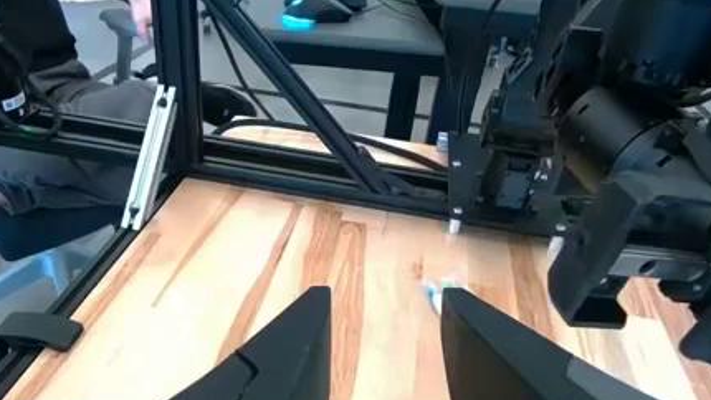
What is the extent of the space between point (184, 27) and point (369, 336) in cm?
34.2

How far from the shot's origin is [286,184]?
59.7cm

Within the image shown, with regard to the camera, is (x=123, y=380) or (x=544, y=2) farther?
(x=544, y=2)

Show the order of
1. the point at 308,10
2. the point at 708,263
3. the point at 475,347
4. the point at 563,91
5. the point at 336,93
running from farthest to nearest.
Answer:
the point at 336,93
the point at 308,10
the point at 563,91
the point at 708,263
the point at 475,347

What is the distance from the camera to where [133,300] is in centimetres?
43.7

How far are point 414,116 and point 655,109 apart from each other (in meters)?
0.83

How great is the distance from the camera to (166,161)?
23.06 inches

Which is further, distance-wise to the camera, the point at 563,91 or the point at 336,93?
the point at 336,93

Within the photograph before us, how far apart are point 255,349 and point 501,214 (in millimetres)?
532

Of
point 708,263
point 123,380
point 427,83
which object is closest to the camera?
point 708,263

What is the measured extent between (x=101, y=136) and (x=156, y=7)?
7.86 inches

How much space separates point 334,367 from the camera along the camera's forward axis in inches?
15.90

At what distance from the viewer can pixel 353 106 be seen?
260.9 cm

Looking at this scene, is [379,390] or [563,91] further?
[379,390]

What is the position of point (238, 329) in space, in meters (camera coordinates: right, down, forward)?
(-0.094, 0.104, 0.425)

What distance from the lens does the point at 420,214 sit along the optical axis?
589mm

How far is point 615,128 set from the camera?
23.7 centimetres

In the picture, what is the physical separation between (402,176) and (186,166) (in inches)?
9.70

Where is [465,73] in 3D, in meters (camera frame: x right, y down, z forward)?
(0.181, -0.210, 0.904)

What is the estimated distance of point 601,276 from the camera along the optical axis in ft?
0.57

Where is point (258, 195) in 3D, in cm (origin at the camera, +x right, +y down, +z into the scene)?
(-10.8, -0.4, 59.1)

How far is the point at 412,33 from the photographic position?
94.8 cm

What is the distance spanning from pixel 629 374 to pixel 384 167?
1.078 feet
